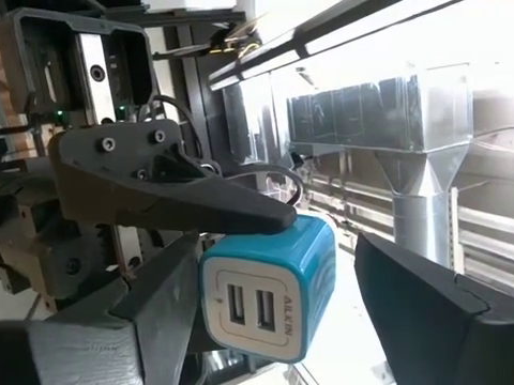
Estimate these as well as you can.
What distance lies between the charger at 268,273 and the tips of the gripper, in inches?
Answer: ~1.1 in
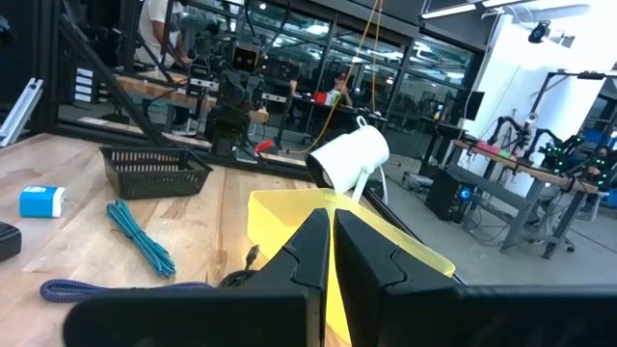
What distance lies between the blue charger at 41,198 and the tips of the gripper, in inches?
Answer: ~16.8 in
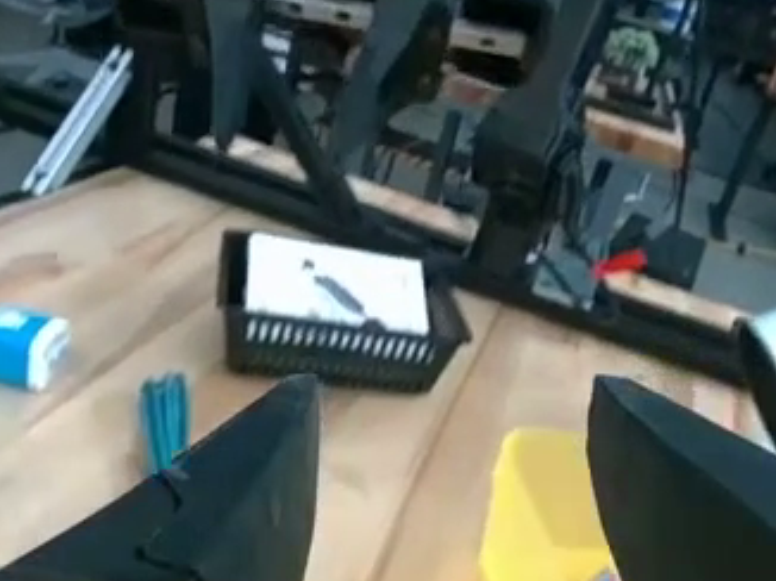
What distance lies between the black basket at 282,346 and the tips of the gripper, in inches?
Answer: ~14.1 in
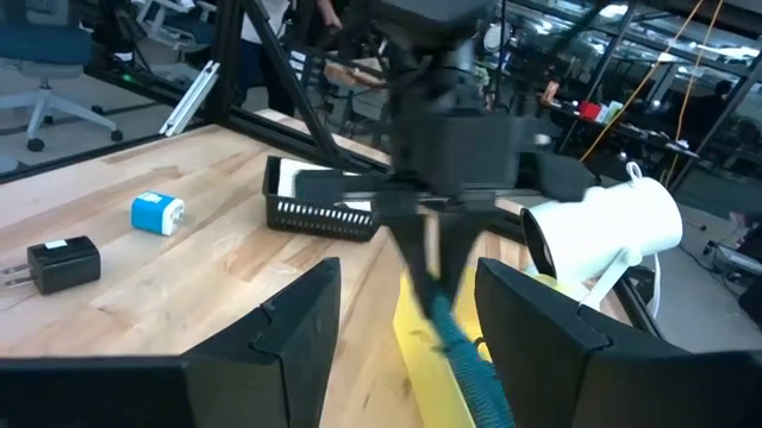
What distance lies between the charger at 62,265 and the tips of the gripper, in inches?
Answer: ~12.3 in
